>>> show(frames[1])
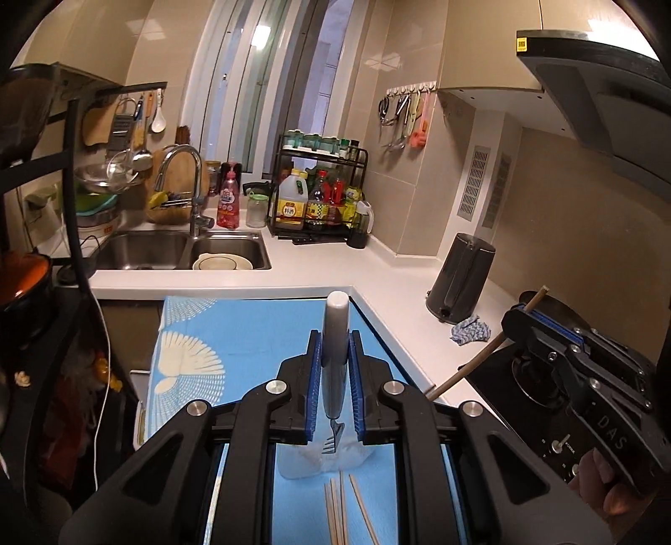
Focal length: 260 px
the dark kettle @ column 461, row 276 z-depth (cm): 61.5
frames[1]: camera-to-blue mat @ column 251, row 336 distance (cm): 56.4
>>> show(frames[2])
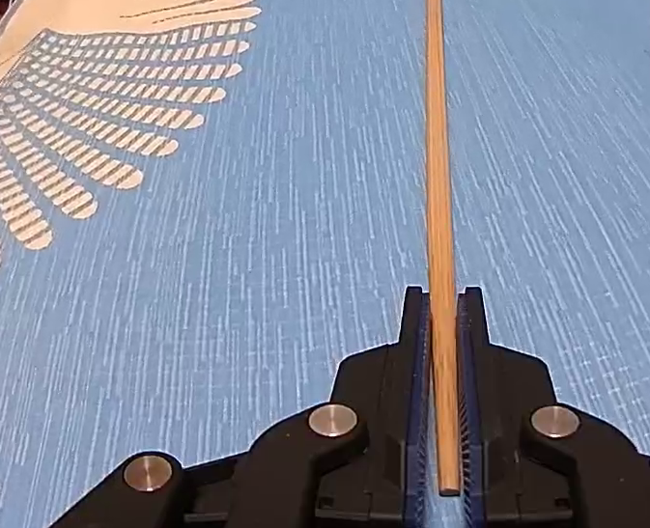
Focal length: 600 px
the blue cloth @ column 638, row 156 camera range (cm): 16.0
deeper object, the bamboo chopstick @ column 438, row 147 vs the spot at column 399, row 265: bamboo chopstick @ column 438, row 147
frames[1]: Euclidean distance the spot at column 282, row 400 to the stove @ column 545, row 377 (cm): 68.6
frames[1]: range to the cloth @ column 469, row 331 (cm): 63.7
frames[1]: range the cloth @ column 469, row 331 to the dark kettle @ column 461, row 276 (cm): 16.0
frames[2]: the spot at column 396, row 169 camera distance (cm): 16.7
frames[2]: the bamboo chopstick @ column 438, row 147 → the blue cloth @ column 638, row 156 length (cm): 6.2
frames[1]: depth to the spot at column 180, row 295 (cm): 59.4
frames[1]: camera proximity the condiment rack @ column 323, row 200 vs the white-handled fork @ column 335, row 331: white-handled fork
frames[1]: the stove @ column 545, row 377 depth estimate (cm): 44.1
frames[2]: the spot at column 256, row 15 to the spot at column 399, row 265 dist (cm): 14.4
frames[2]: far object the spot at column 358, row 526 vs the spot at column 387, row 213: spot at column 387, row 213
